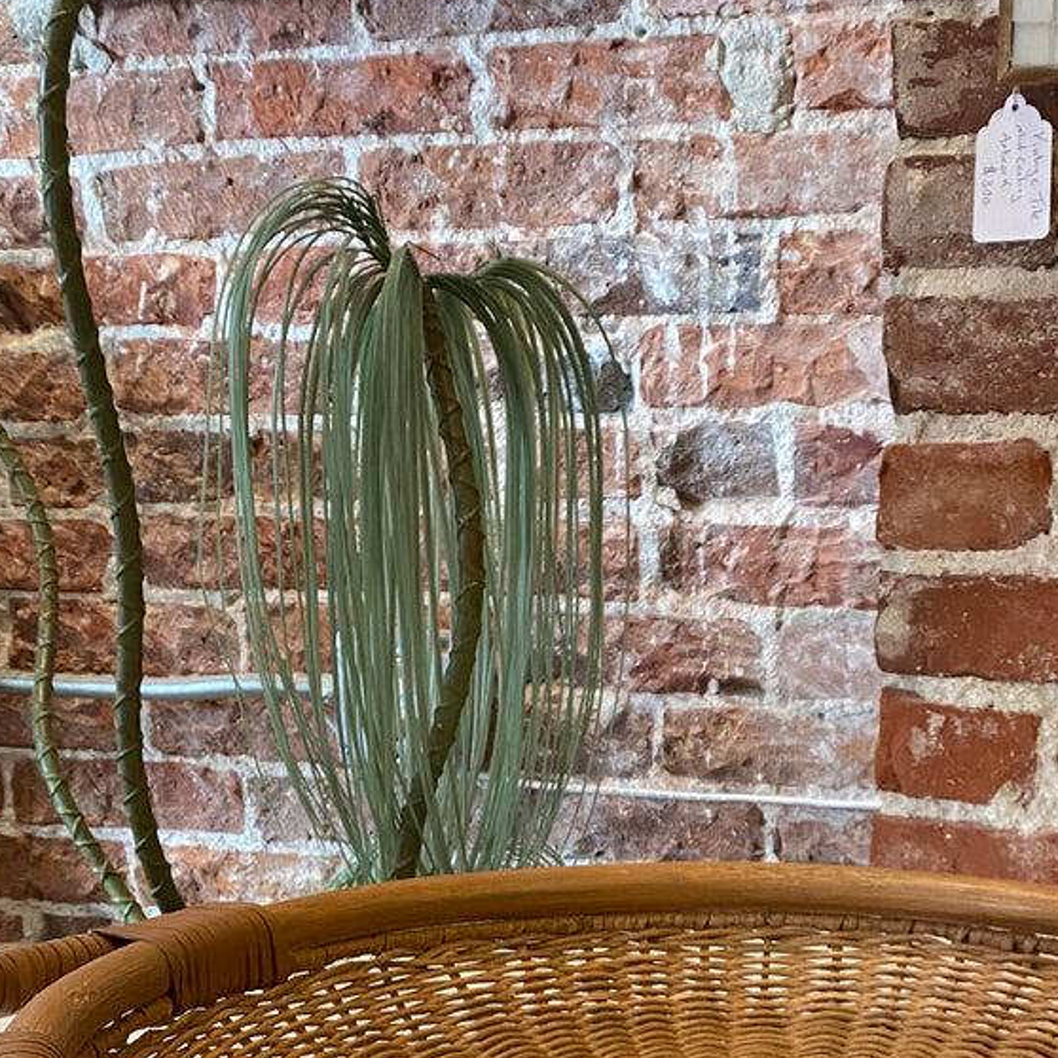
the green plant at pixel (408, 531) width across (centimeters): 20
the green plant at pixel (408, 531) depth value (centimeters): 129
